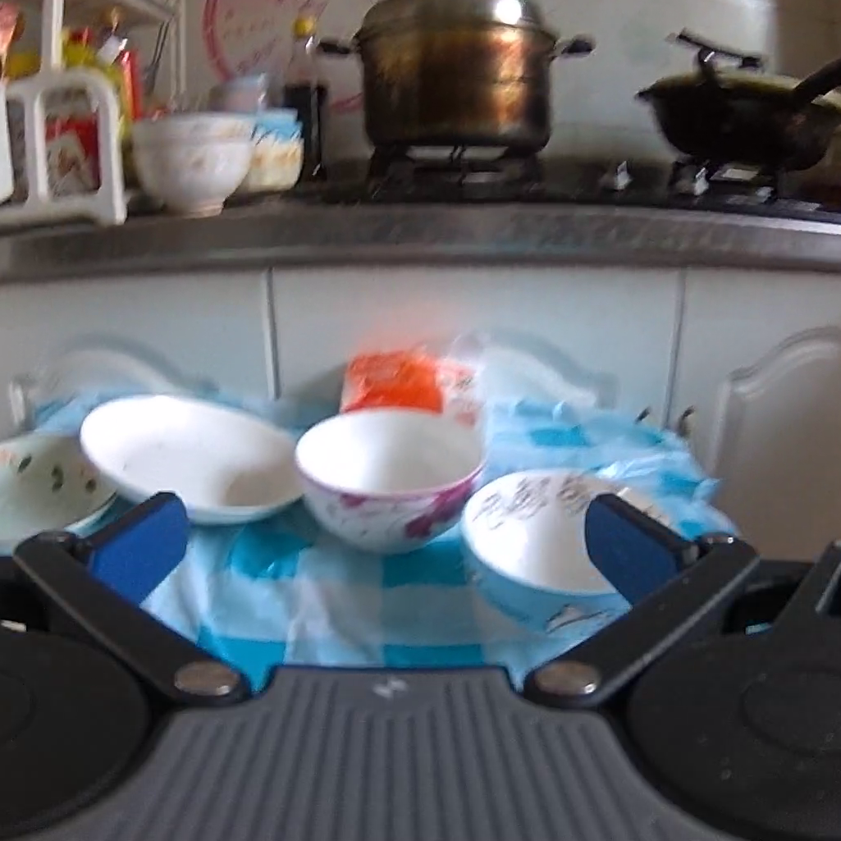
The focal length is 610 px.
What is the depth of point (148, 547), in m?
0.109
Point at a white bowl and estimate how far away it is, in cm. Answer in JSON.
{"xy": [408, 452], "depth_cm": 43.6}
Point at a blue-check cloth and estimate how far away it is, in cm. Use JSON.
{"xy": [271, 592], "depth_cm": 33.3}
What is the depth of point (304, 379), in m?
0.572
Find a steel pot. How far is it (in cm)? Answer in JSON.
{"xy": [458, 59], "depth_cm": 61.0}
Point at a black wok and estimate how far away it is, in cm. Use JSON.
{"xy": [745, 115], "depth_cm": 59.3}
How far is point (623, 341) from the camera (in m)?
0.550
